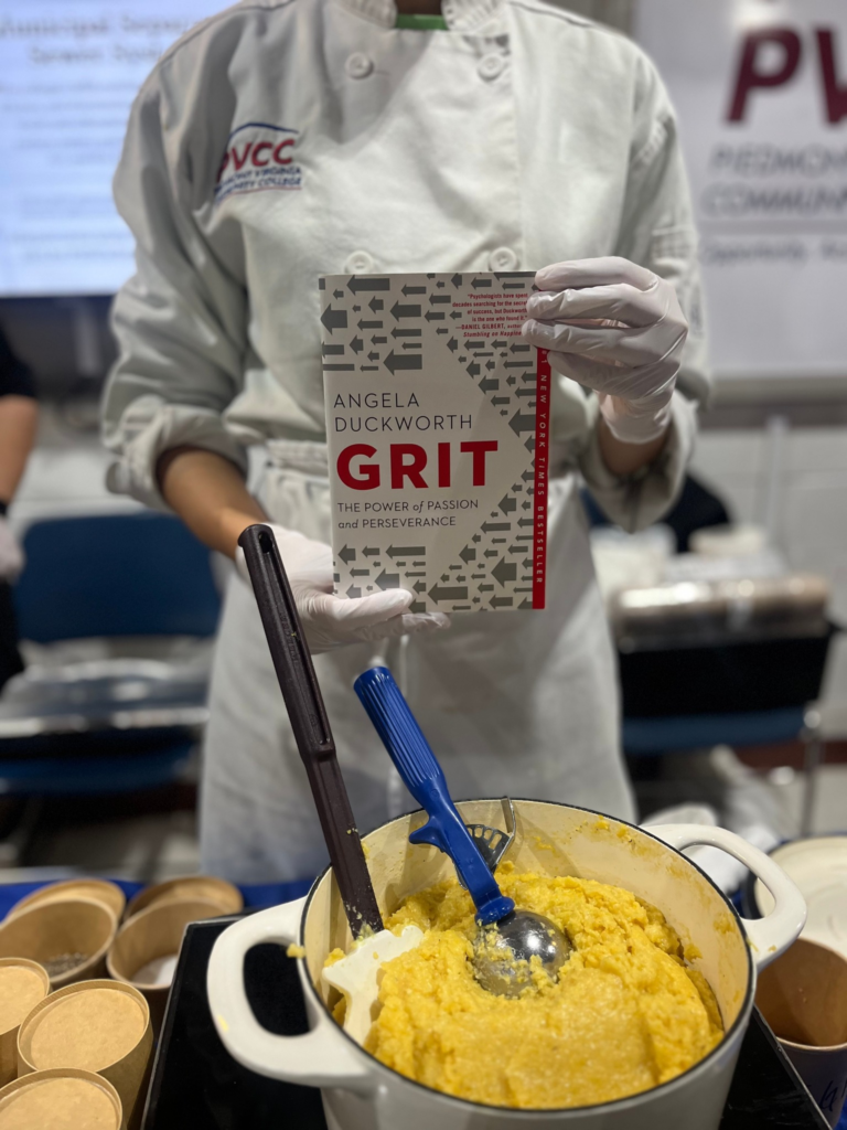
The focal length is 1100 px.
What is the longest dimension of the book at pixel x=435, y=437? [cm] It's 20.3 centimetres long.
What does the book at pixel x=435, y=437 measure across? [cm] roughly 13.1 centimetres
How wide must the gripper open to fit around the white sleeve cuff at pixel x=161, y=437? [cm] I'd estimate 10.7 centimetres.
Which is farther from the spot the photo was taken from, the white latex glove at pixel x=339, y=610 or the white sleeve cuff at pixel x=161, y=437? The white sleeve cuff is the more distant one.
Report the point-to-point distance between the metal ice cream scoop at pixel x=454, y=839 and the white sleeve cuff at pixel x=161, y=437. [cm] ~45.5 centimetres
